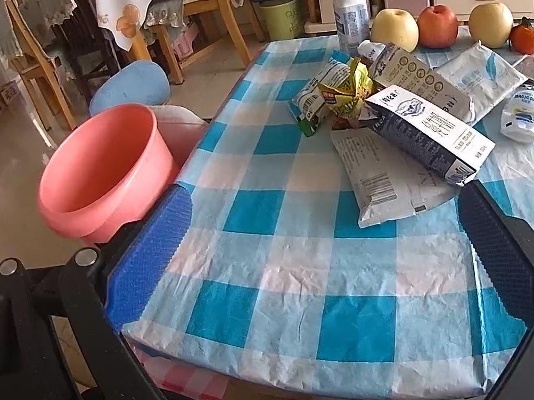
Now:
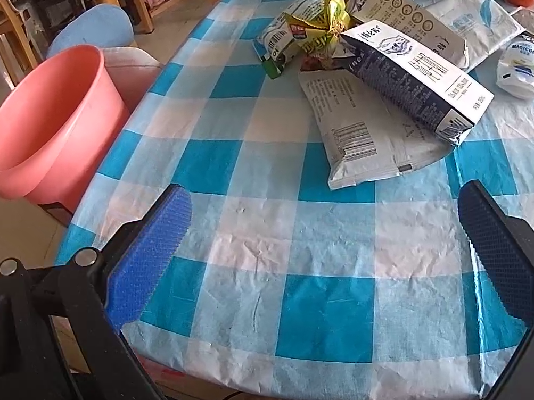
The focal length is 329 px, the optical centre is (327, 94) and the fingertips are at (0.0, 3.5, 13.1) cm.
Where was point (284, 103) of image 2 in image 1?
[319, 158]
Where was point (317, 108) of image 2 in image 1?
[347, 162]
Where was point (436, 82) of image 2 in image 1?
[445, 137]
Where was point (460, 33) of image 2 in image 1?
[467, 90]
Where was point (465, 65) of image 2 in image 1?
[471, 119]
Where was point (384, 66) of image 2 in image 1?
[401, 127]
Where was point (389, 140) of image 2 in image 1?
[407, 187]
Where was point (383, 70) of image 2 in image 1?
[400, 130]
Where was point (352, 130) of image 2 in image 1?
[377, 179]
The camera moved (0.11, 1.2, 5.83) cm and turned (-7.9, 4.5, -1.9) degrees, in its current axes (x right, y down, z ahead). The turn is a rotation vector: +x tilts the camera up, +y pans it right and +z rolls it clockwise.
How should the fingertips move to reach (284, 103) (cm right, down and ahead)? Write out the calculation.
Same point in image 1: (319, 158)
Lens distortion: small
Corrected for the turn = (319, 158) rotated by (7.9, -4.5, 1.9) degrees = (292, 111)
Shift in x = 292 - 284 = 8 px, too small to triangulate
Depth: about 31.3 cm
Right of the camera = (x - centre x) * depth / focal length = (284 - 327) * 31.3 / 329 = -4.1 cm
Down from the camera = (y - centre y) * depth / focal length = (103 - 94) * 31.3 / 329 = 0.9 cm
From the fingertips = (right, down, depth) - fingertips = (-4.1, 0.9, 31.3) - (0.0, 3.5, 13.1) = (-4.1, -2.6, 18.2) cm
Would the fingertips close on that exact spot? no
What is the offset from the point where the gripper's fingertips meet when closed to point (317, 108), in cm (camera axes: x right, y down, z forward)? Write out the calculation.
Same point in image 1: (347, 162)
Lens distortion: small
Corrected for the turn = (347, 162) rotated by (7.9, -4.5, 1.9) degrees = (319, 116)
Shift in y = 116 - 108 = 8 px, too small to triangulate
Depth: about 28.1 cm
Right of the camera = (x - centre x) * depth / focal length = (317 - 327) * 28.1 / 329 = -0.9 cm
Down from the camera = (y - centre y) * depth / focal length = (108 - 94) * 28.1 / 329 = 1.2 cm
From the fingertips = (right, down, depth) - fingertips = (-0.9, 1.2, 28.1) - (0.0, 3.5, 13.1) = (-0.9, -2.3, 15.0) cm
Would the fingertips close on that exact spot? no
